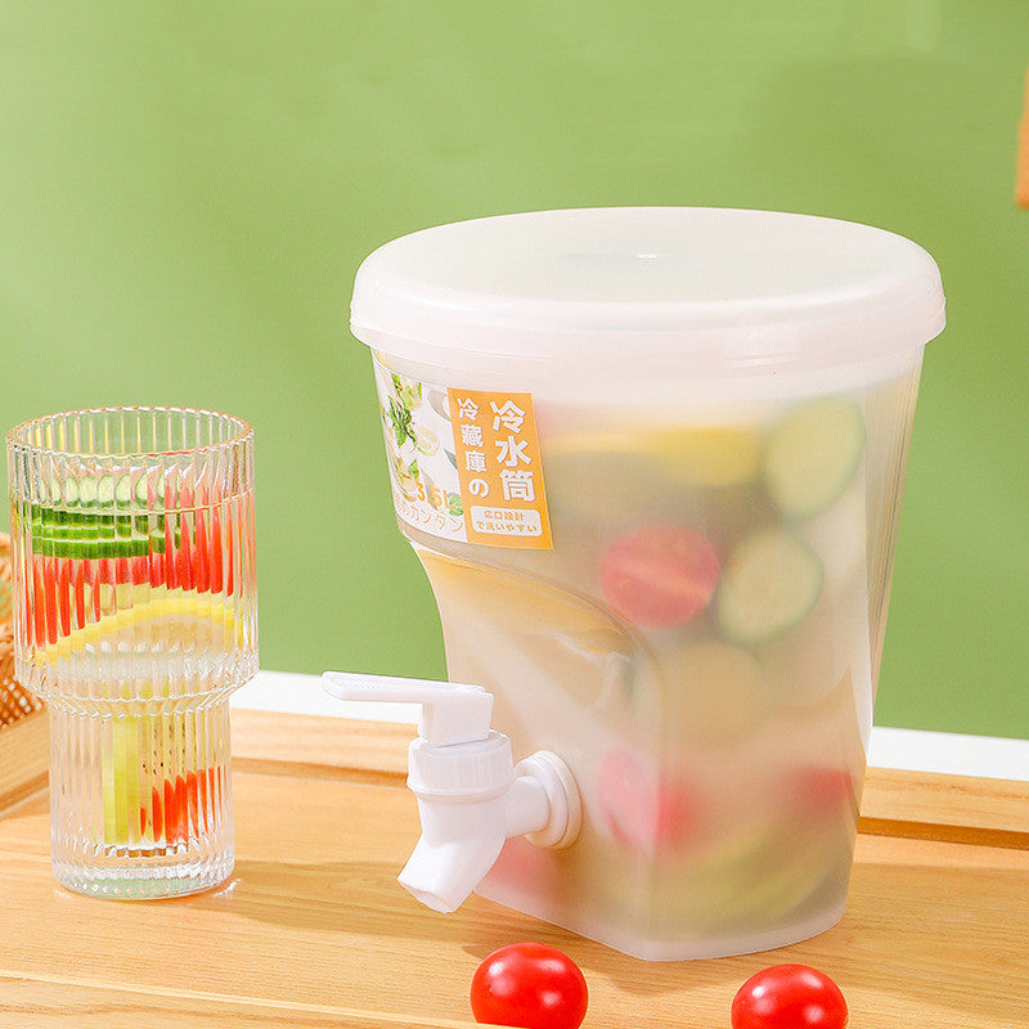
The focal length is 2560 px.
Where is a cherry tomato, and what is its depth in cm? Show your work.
Position in the image: (659, 575)
Edges: (601, 583), (718, 567)
Apparent size = √((718 - 601)² + (583 - 567)²) = 118 px
Physical size ≈ 3.4 cm
Distance from the camera = focal length · physical size / apparent size = 2560 · 3.4 / 118 = 73.8 cm
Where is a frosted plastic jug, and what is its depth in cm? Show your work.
Position in the image: (660, 537)
Edges: (614, 212), (722, 953)
Apparent size = √((722 - 614)² + (953 - 212)²) = 749 px
Physical size ≈ 21.8 cm
Distance from the camera = focal length · physical size / apparent size = 2560 · 21.8 / 749 = 74.5 cm
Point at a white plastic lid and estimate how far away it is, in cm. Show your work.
Position in the image: (650, 290)
Edges: (356, 295), (938, 290)
Apparent size = √((938 - 356)² + (295 - 290)²) = 582 px
Physical size ≈ 16.7 cm
Distance from the camera = focal length · physical size / apparent size = 2560 · 16.7 / 582 = 73.5 cm
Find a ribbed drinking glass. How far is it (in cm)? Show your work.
Position in the image: (134, 636)
Edges: (130, 408), (145, 894)
Apparent size = √((145 - 130)² + (894 - 408)²) = 486 px
Physical size ≈ 15.2 cm
Distance from the camera = focal length · physical size / apparent size = 2560 · 15.2 / 486 = 80.1 cm
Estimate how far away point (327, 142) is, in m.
0.909
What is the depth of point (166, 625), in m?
0.796
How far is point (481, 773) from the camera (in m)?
0.752
